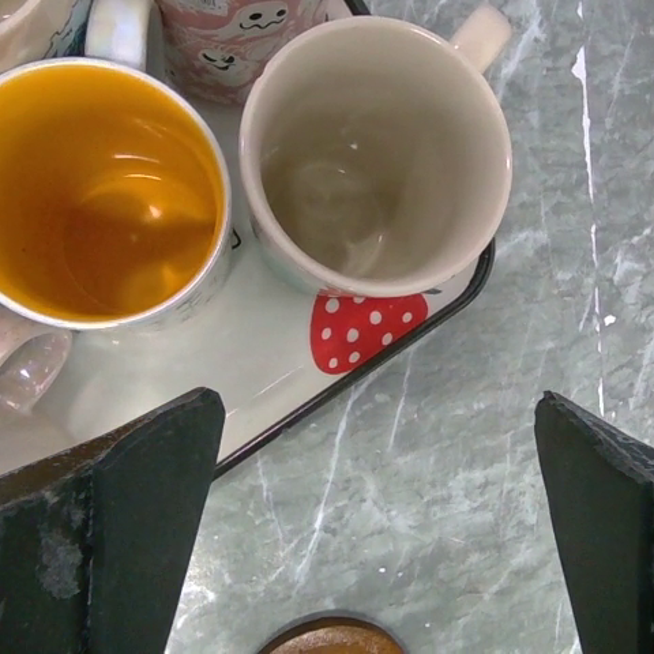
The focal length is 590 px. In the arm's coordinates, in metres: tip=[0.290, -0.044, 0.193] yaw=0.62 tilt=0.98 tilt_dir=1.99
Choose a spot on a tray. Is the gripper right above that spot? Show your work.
Tray: at (250, 350)
Going straight down, the gripper lands at: (296, 382)
Gap right in the image: about -0.024 m
Gap up in the image: about 0.017 m
Image right, in the arm's axes = (cos(yaw), sin(yaw)) = (cos(0.62), sin(0.62)) = (0.814, 0.581)
Image up, in the arm's axes = (-sin(yaw), cos(yaw)) = (-0.581, 0.814)
Move = gap right * image right + gap up * image up = -0.024 * (0.814, 0.581) + 0.017 * (-0.581, 0.814) = (-0.029, 0.000) m
Target = tip + move = (0.290, -0.044) + (-0.029, 0.000) = (0.261, -0.044) m
Distance to move = sqrt((-0.029)^2 + 0.000^2) = 0.029 m
Lined up (within 0.02 m)? 0.029 >= 0.02, so no
